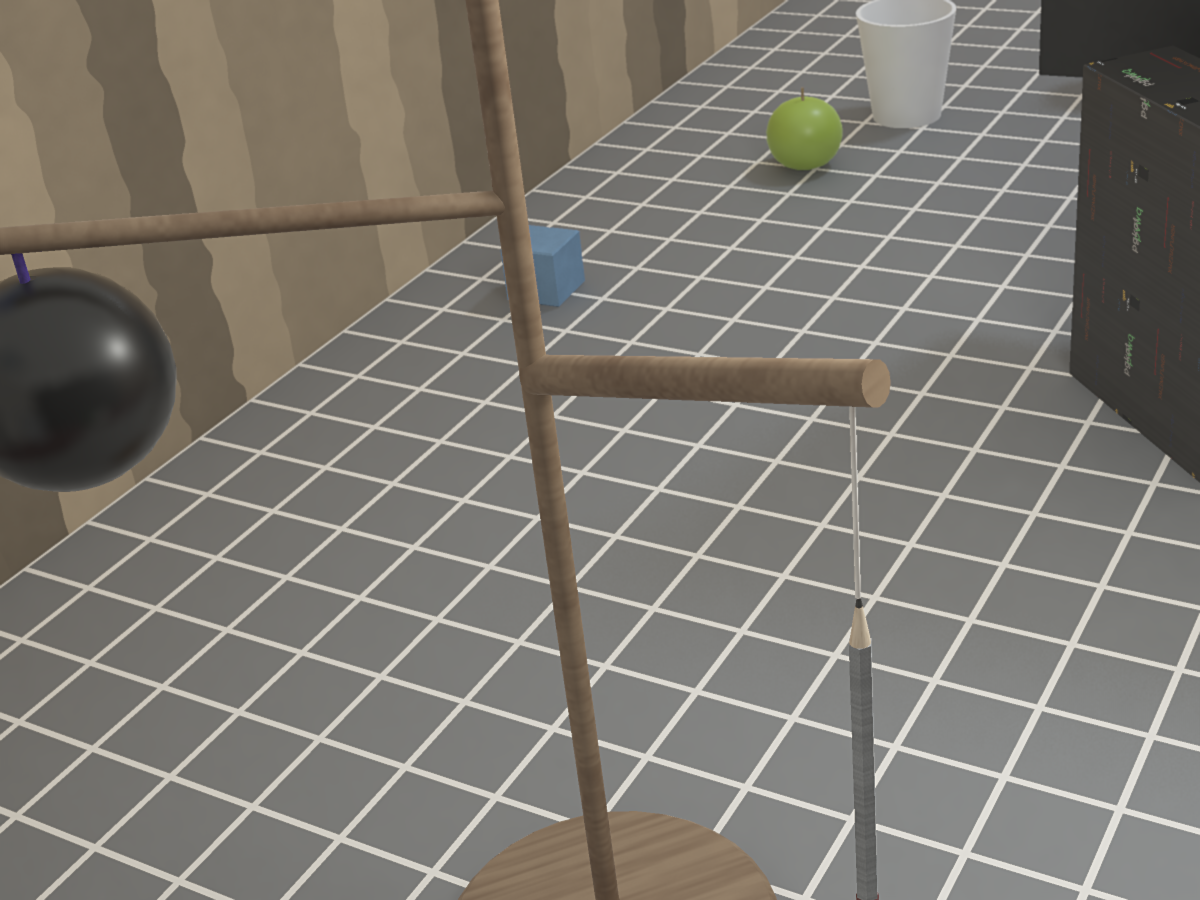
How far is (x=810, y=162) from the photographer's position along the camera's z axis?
1.355m

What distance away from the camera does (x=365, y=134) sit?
1197 millimetres

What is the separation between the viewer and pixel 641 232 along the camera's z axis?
51.46 inches

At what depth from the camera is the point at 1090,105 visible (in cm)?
96.1

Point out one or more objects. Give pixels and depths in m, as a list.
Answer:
- ball (79,380): 0.481 m

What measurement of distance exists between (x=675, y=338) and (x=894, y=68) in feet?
1.277

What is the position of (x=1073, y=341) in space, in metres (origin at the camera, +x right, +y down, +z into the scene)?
(0.288, -0.066, 1.046)

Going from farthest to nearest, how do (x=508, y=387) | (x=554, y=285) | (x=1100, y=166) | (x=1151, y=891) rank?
1. (x=554, y=285)
2. (x=508, y=387)
3. (x=1100, y=166)
4. (x=1151, y=891)

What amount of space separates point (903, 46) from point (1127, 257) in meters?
0.478

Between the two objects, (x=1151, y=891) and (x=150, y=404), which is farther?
(x=1151, y=891)

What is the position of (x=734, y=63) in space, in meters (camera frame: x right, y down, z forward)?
(0.126, -0.363, 1.611)

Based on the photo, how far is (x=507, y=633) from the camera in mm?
895

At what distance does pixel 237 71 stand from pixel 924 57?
589 mm

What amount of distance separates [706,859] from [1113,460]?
1.278ft

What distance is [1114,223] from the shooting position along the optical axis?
96.7 cm

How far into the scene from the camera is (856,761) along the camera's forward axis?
0.543 meters

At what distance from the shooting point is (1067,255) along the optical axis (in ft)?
3.939

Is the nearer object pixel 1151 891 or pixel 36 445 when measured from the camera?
pixel 36 445
